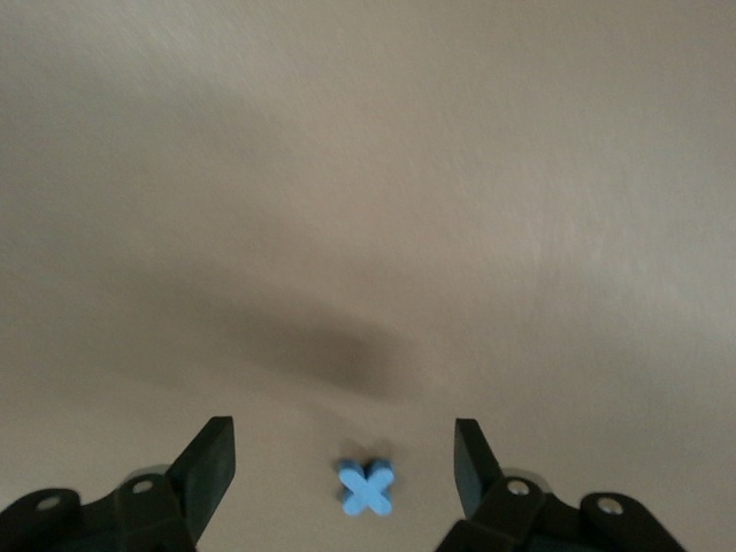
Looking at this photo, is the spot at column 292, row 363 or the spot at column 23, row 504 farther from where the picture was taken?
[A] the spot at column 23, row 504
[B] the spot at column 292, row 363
B
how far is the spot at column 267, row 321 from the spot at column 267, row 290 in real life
0.013 meters.
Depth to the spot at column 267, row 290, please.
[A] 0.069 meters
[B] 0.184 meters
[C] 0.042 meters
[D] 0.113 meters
B
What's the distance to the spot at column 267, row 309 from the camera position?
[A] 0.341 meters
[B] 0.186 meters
B
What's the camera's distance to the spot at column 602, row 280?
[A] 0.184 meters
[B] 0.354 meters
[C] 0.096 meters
A
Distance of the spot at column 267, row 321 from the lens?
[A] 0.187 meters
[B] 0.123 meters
A
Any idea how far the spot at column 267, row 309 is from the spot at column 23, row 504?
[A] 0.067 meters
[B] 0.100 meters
B
